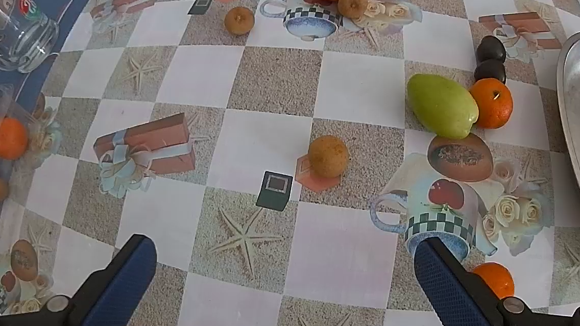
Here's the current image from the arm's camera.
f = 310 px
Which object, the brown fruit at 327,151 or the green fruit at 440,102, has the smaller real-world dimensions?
brown fruit

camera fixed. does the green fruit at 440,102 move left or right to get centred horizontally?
left

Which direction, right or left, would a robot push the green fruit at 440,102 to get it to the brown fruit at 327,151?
left

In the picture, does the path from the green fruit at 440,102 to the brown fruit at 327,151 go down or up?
down

